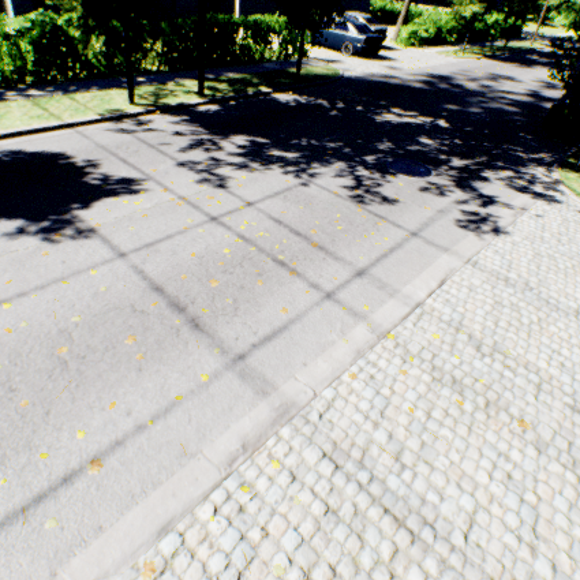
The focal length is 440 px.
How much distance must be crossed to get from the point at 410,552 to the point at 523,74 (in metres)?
27.5

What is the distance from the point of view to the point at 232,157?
999 cm

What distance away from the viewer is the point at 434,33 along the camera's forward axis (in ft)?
89.0

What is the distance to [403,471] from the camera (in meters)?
4.60

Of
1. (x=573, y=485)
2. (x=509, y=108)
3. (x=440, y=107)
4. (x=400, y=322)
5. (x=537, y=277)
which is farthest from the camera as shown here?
(x=509, y=108)

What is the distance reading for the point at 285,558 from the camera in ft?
12.8

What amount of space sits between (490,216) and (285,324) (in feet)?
18.9

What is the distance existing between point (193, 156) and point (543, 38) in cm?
4861

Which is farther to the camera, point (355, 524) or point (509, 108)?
point (509, 108)

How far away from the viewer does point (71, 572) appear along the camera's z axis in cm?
371

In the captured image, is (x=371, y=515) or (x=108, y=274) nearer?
(x=371, y=515)

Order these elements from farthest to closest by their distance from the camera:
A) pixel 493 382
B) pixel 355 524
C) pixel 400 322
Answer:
pixel 400 322 > pixel 493 382 > pixel 355 524

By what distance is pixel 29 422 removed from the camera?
4564mm

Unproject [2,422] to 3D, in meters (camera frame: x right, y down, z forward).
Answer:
(-2.81, 1.26, 4.53)

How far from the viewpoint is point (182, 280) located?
6.43 metres

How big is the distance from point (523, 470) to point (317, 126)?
1031cm

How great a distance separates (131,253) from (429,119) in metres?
11.8

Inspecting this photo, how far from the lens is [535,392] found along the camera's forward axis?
5.56 metres

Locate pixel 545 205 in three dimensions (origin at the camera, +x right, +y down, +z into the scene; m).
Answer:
(5.97, -2.01, 9.93)

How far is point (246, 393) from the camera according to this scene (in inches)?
200

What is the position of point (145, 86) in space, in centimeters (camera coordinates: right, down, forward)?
(-457, -645, 1312)

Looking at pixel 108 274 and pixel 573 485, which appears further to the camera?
pixel 108 274

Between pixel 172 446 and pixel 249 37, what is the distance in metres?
17.5
